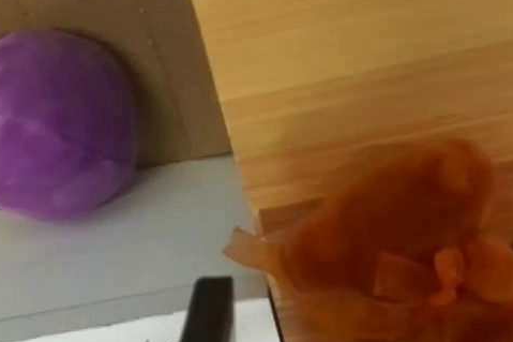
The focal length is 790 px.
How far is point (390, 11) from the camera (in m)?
0.18
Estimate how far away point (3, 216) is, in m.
0.31
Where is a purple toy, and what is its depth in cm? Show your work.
Position in the image: (41, 122)
Opposite edges: (39, 30), (39, 220)
Size in the image = 220 - 30 = 190 px
True size ≈ 6.3 cm
Distance = focal length * true size / size in the image = 790 * 6.3 / 190 = 26.2 cm
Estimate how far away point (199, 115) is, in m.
0.30
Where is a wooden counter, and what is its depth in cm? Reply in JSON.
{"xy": [503, 35], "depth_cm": 18.4}
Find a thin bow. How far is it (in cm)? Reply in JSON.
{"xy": [448, 274], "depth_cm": 17.7}
